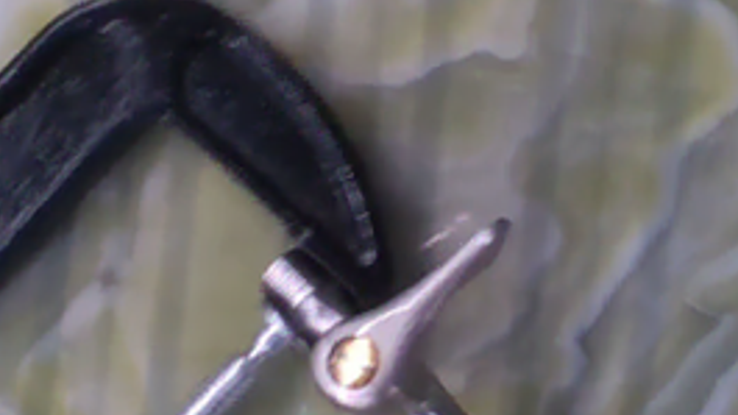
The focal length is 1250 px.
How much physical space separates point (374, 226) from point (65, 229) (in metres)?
0.11

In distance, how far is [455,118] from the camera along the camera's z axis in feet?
1.40

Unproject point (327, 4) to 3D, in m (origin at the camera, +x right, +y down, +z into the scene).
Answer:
(-0.014, -0.068, 0.426)

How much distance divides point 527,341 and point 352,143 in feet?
0.29

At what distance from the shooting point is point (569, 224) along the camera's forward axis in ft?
1.39

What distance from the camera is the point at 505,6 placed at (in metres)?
0.42

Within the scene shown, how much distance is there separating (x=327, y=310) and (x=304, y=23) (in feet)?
0.32

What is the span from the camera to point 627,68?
0.42 m

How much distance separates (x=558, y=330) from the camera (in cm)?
42.5

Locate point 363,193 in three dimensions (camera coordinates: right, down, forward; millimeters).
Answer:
(-2, -5, 409)

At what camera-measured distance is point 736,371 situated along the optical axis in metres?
0.42

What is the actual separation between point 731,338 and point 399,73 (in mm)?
143

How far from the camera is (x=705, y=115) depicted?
42.4 cm

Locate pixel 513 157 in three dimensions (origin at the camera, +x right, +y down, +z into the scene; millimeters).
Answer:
(49, -17, 425)

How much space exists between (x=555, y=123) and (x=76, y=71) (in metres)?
0.16

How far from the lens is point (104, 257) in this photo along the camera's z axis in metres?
0.43

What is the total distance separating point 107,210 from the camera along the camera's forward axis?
16.76 inches
